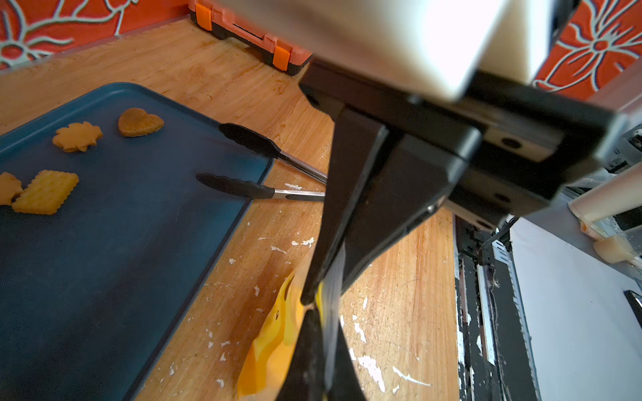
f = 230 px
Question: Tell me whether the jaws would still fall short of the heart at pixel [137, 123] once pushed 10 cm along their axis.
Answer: yes

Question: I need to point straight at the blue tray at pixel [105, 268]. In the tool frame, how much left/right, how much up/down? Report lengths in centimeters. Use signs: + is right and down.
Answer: [-21.8, 7.5]

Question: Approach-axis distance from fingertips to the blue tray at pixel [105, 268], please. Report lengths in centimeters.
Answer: 10.6

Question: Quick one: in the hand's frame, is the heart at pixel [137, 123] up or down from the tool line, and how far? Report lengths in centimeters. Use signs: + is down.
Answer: -2.9

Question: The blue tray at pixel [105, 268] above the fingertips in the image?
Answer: yes

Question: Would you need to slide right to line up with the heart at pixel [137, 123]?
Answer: no

